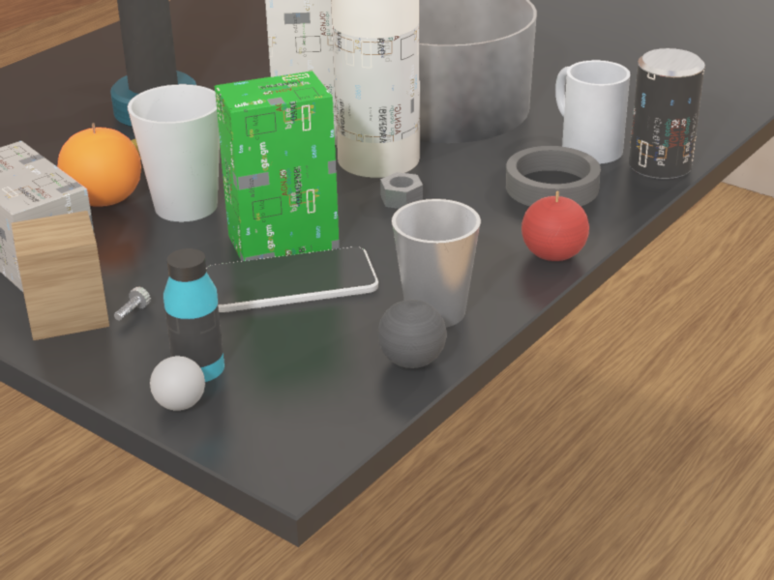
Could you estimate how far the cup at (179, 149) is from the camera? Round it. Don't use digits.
One hundred twenty-four centimetres.

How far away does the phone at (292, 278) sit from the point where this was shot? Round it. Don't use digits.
One hundred eighteen centimetres.

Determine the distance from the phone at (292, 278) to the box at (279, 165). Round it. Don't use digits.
Ten centimetres.

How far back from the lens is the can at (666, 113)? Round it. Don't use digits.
One hundred thirty centimetres.

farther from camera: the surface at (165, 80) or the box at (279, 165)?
The surface at (165, 80).

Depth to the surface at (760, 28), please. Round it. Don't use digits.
One hundred seventy centimetres.

